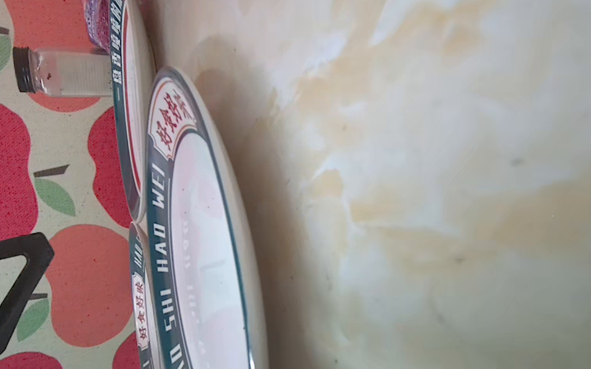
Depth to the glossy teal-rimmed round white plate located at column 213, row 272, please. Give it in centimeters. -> Around 17.3 centimeters.
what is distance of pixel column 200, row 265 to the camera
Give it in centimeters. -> About 18.7 centimeters.
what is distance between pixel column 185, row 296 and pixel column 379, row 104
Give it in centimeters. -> They're about 16.8 centimeters apart.
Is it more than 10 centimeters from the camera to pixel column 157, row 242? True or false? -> true
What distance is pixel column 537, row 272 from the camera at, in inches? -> Its depth is about 2.2 inches.
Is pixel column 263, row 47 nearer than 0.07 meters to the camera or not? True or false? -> false
